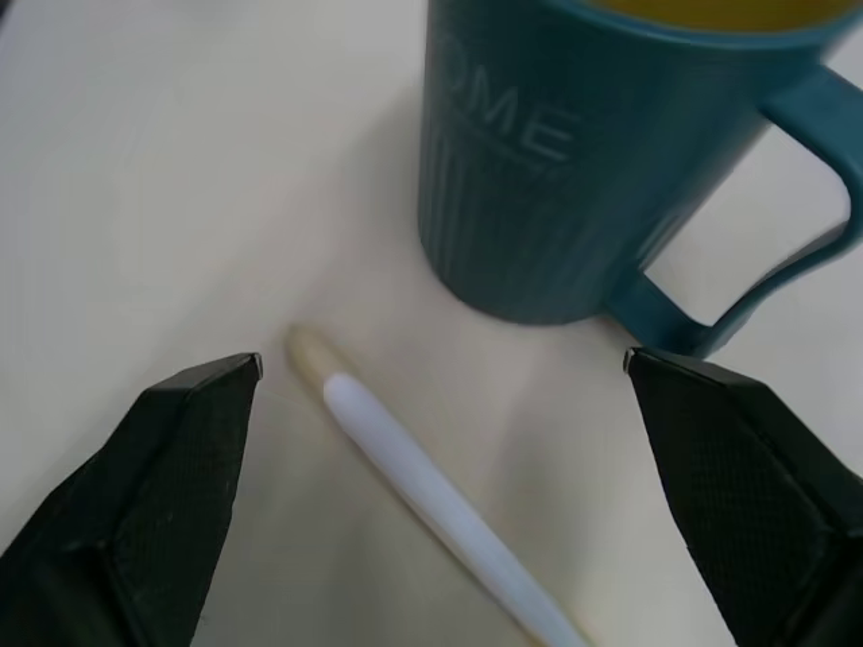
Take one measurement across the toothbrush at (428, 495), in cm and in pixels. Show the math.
Actual span ≈ 1.2 cm
Edges: (411, 511), (448, 479)
Span in the image = √((448 - 411)² + (511 - 479)²) = 49 px
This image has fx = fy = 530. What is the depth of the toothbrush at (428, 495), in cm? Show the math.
Depth = focal length × actual span / span in the image = 530 × 1.2 / 49 = 13.0 cm
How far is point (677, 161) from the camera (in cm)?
9.5
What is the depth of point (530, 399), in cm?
14.5
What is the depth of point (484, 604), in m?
0.12
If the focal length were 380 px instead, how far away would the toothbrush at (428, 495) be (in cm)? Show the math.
Depth = focal length × actual span / span in the image = 380 × 1.2 / 49 = 9.3 cm
